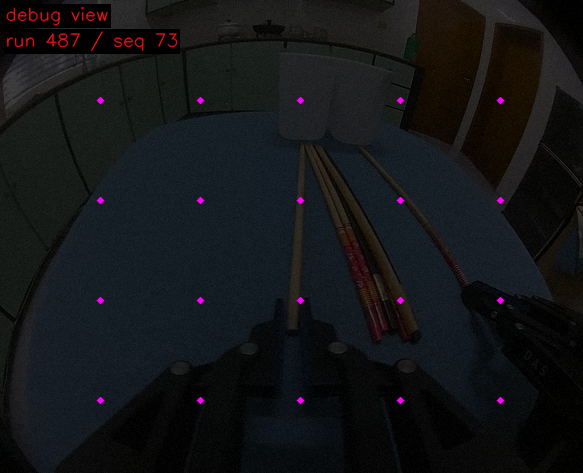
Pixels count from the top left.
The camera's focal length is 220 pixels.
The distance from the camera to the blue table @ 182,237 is 15.8 cm.
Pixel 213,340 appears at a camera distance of 11.2 cm.
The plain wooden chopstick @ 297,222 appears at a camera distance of 17.3 cm.
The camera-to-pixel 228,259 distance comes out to 14.9 cm.
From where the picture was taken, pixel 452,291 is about 14.3 cm away.
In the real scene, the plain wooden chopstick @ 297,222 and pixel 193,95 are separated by 227.6 cm, point to point.
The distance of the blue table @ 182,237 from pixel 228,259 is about 4.5 cm.
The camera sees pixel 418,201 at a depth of 21.6 cm.
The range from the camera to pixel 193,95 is 164.5 cm.
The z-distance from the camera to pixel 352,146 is 28.6 cm.
